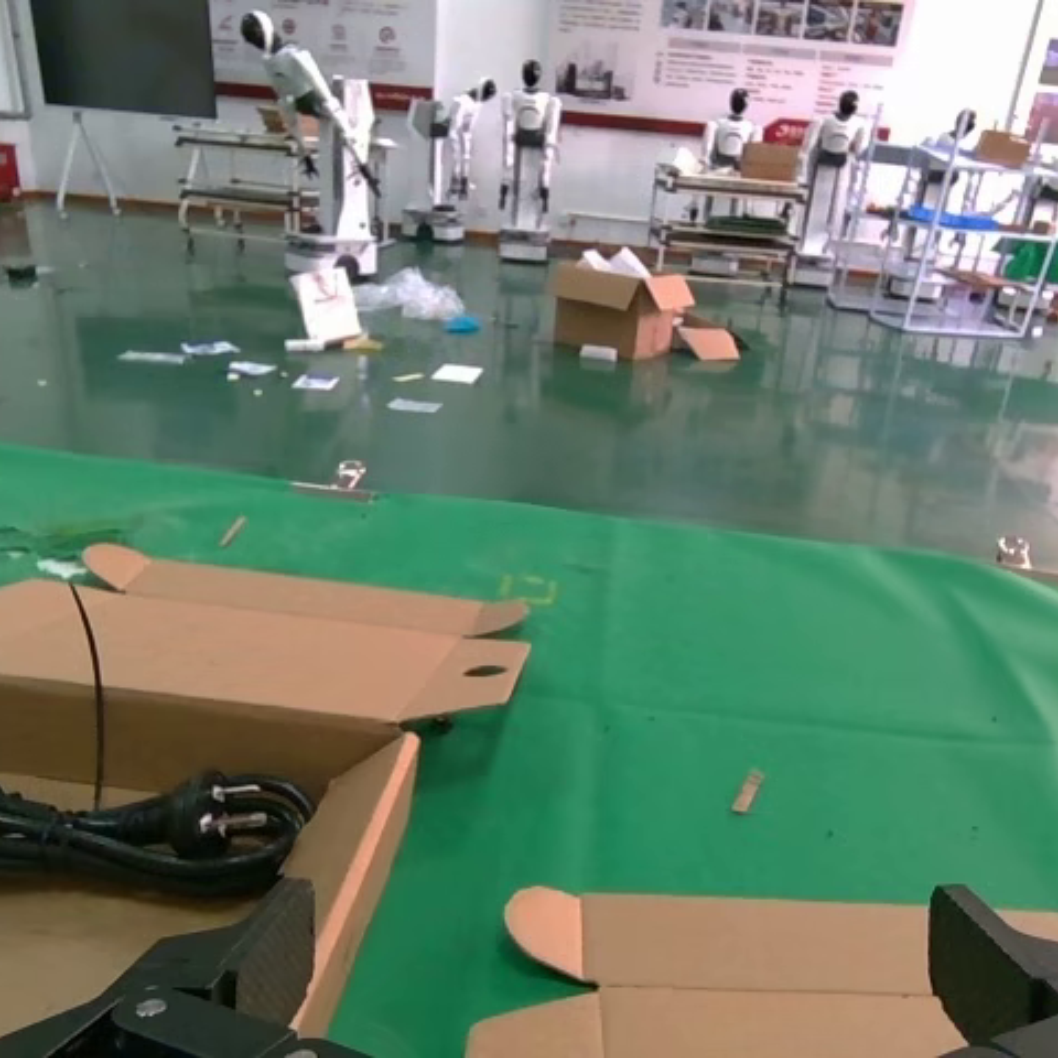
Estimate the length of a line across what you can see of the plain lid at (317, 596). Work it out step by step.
Real span ≈ 29.3 cm
Edge pixels: (87, 564), (519, 625)
Span in pixels = √((519 - 87)² + (625 - 564)²) = 436 px
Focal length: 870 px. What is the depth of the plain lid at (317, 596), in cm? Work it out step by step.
Depth = focal length × real span / span in pixels = 870 × 29.3 / 436 = 58.5 cm
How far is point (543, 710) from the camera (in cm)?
49.8
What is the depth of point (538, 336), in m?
4.545
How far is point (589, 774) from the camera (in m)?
0.450
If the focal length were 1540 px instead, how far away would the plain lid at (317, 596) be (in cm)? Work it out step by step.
Depth = focal length × real span / span in pixels = 1540 × 29.3 / 436 = 103.5 cm
